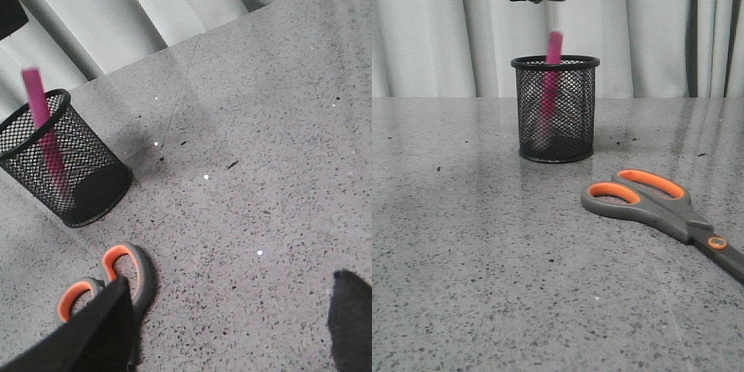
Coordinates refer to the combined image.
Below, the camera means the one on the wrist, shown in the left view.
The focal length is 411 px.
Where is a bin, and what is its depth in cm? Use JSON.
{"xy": [88, 180], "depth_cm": 37.2}
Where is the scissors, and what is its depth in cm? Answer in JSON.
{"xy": [134, 273], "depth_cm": 31.0}
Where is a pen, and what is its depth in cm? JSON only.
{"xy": [39, 114], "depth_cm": 34.7}
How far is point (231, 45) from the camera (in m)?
0.51
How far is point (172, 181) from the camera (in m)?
0.37
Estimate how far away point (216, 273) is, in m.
0.27
